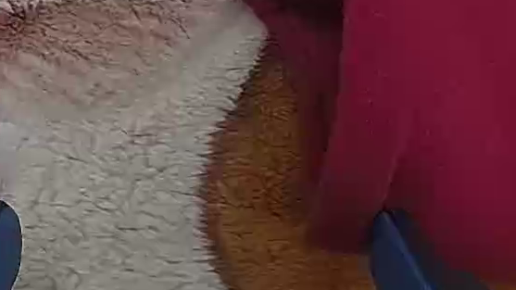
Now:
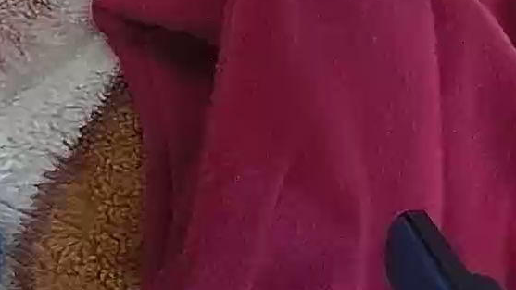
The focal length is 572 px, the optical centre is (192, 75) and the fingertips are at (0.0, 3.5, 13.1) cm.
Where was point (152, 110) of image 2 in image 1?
[300, 64]
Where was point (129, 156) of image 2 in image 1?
[285, 104]
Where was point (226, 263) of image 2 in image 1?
[365, 192]
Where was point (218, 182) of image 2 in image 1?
[352, 120]
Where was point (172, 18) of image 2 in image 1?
out of view
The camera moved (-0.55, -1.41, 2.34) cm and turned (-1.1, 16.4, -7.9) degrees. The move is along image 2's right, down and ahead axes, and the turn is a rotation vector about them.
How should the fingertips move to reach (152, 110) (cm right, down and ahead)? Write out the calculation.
Same point in image 1: (300, 64)
Lens distortion: small
With the camera's turn undone = (300, 64) rotated by (1.1, -16.4, 7.9) degrees = (137, 57)
Parallax in y = 57 − 110 = -53 px
Pixels from centre = 57 − 75 = -18 px
Depth = (focal length × move down − pixels from centre × move ahead) / parallax = (572 × (-1.41) − (-18) × 2.34) / (-53) = (-806.52 − (-42.12)) / (-53) = -764.4 / (-53) = 14.4 cm
Right of the camera = (x − centre x) × depth / focal length = (152 − 192) × 14.4 / 572 = -1.0 cm
Down from the camera = (y − centre y) × depth / focal length = (110 − 75) × 14.4 / 572 = 0.9 cm
From the fingertips = (right, down, depth) − fingertips = (-1.0, 0.9, 14.4) − (0.0, 3.5, 13.1) = (-1.0, -2.6, 1.3) cm
Would closing now pinch that exact spot? no
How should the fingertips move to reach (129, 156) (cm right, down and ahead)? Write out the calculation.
Same point in image 1: (285, 104)
Lens distortion: small
With the camera's turn undone = (285, 104) rotated by (1.1, -16.4, 7.9) degrees = (116, 94)
Parallax in y = 94 − 156 = -62 px
Pixels from centre = 94 − 75 = 19 px
Depth = (focal length × move down − pixels from centre × move ahead) / parallax = (572 × (-1.41) − 19 × 2.34) / (-62) = (-806.52 − 44.46) / (-62) = -850.98 / (-62) = 13.7 cm
Right of the camera = (x − centre x) × depth / focal length = (129 − 192) × 13.7 / 572 = -1.5 cm
Down from the camera = (y − centre y) × depth / focal length = (156 − 75) × 13.7 / 572 = 1.9 cm
From the fingertips = (right, down, depth) − fingertips = (-1.5, 1.9, 13.7) − (0.0, 3.5, 13.1) = (-1.5, -1.6, 0.6) cm
Would closing now pinch that exact spot? maybe
